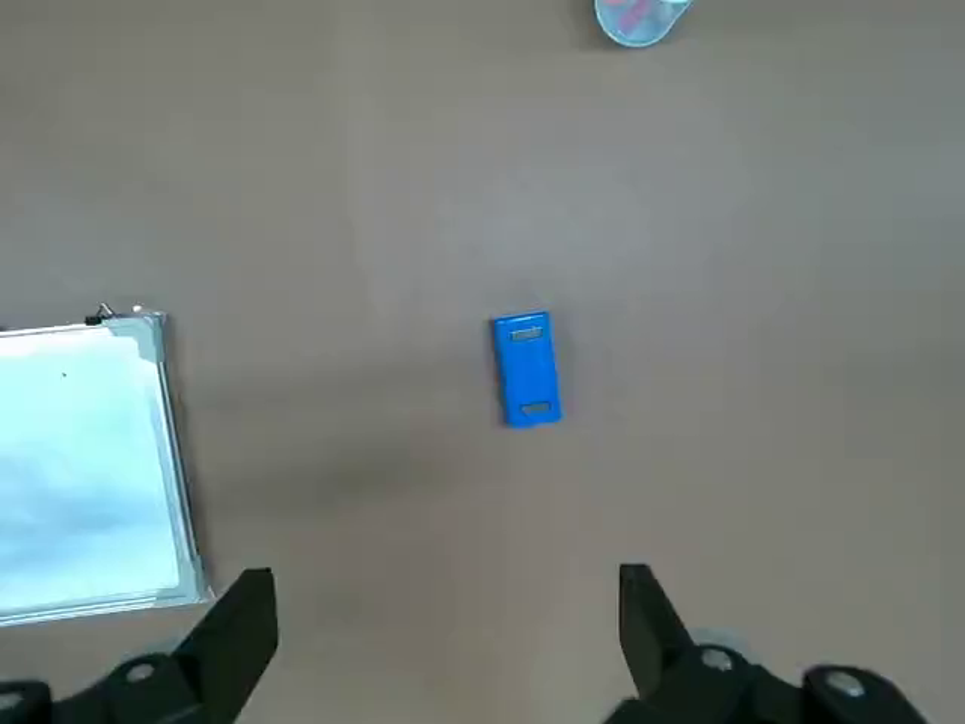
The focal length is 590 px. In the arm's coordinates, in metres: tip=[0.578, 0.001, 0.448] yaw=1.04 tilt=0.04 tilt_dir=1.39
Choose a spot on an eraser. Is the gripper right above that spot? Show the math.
Eraser: pixel (523, 368)
Spot straight below the gripper: (460, 375)
Offset right in the picture ≈ 0.061 m
Offset up in the picture ≈ 0.009 m
Picture right, in the arm's axes = (cos(yaw), sin(yaw)) = (cos(1.04), sin(1.04)) = (0.506, 0.862)
Picture up, in the arm's axes = (-sin(yaw), cos(yaw)) = (-0.862, 0.506)
Move = offset right × picture right + offset up × picture up = 0.061 × (0.506, 0.862) + 0.009 × (-0.862, 0.506) = (0.023, 0.057) m
Goal = tip + move = (0.578, 0.001) + (0.023, 0.057) = (0.601, 0.058) m
Distance to move = √(0.023² + 0.057²) = 0.061 m
Lined up (within 0.02 m)? 0.061 ≥ 0.02, so no
